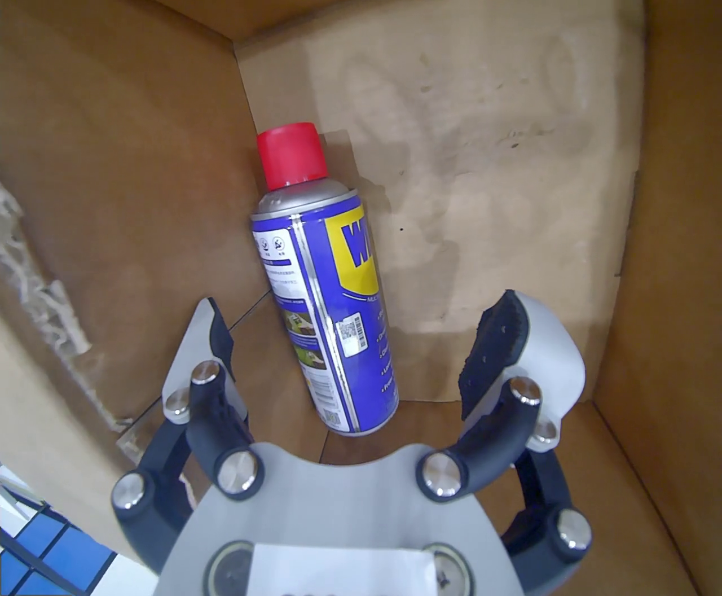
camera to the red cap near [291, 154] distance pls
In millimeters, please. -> Roughly 130mm from the viewpoint.
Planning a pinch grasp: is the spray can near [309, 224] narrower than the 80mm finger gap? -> yes
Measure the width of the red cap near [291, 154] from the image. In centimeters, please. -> About 3.1cm.
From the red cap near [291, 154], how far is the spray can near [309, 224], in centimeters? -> Around 3.6cm, point to point.
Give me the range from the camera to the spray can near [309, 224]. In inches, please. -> 5.1in or so.
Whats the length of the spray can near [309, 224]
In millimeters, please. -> Roughly 191mm.
